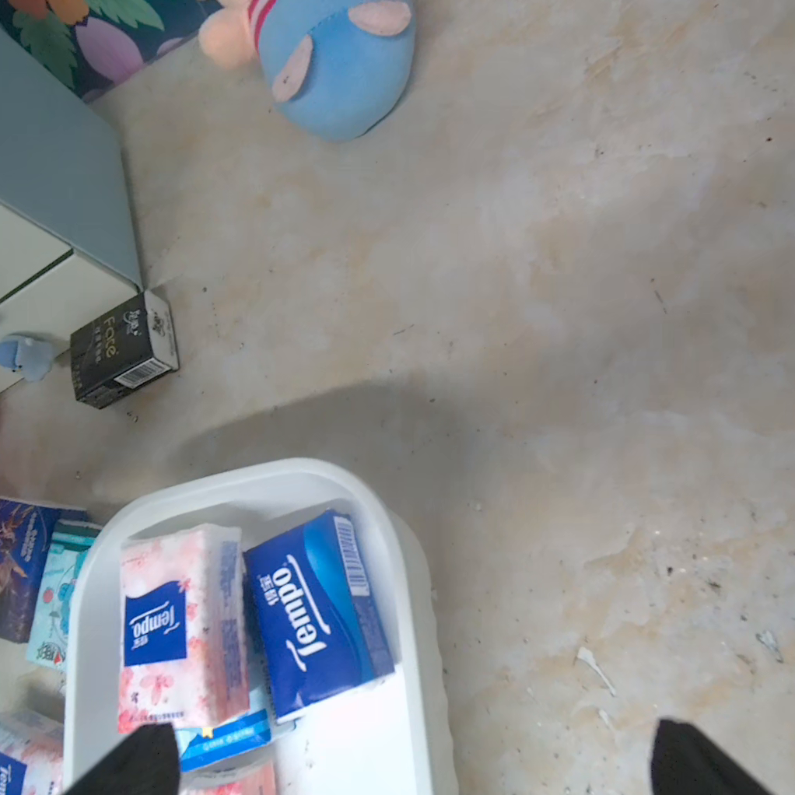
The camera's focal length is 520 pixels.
On screen, is the storage box at [124, 351] positioned down or up compared with the pink-and-white blossom-printed packet at [186, 688]?
up

If the robot picked up the storage box at [124, 351] and carried it over to the white shallow plastic tray at [368, 786], would it move up or down in the image?
down

Looking at this shot, is the storage box at [124, 351] on the right side of the fingertips? True or false?
False

To reach where the storage box at [124, 351] sits, must the pink-and-white blossom-printed packet at [186, 688] move closer to the camera or farther from the camera?
farther

For the storage box at [124, 351], the stationary target, which direction must the white shallow plastic tray at [368, 786] be moved horizontally in the image?
left

which direction does the pink-and-white blossom-printed packet at [186, 688] need to be dragged to reach the white shallow plastic tray at [368, 786], right or left?
right

